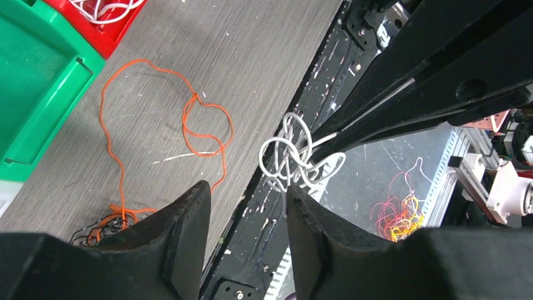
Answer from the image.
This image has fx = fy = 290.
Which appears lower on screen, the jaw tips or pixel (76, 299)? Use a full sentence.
In the photo, pixel (76, 299) appears lower than the jaw tips.
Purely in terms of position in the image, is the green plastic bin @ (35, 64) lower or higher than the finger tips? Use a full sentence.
In the image, the green plastic bin @ (35, 64) appears higher than the finger tips.
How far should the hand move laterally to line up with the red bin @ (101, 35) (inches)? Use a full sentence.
Seen from the wrist camera, the red bin @ (101, 35) is offset from the fingertips by 4.6 in left.
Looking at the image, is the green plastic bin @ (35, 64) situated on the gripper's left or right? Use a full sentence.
Relative to my fingers, the green plastic bin @ (35, 64) is on my left.
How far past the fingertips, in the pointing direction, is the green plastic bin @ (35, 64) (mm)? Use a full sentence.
Along the gripper's pointing direction, the green plastic bin @ (35, 64) lies ahead of the fingertips by 133 mm.
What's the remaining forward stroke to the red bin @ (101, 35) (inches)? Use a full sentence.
The approach depth from the fingertips to the red bin @ (101, 35) is about 5.4 in.
